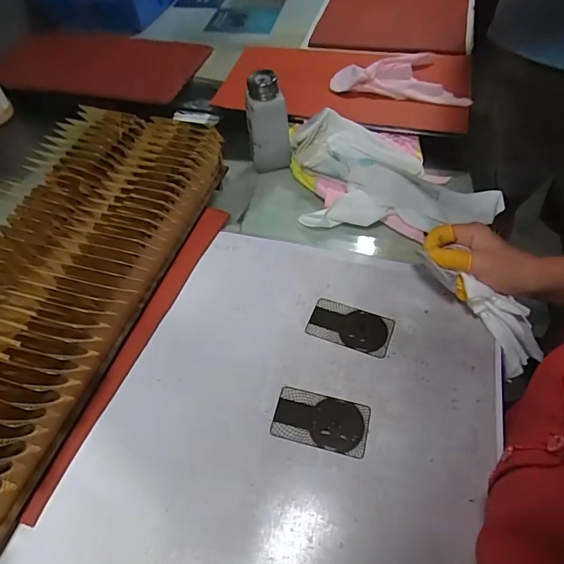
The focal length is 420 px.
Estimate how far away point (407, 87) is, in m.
0.642
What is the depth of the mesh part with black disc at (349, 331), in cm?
44.4
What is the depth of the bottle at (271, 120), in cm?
56.9
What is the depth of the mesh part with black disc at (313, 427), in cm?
38.5
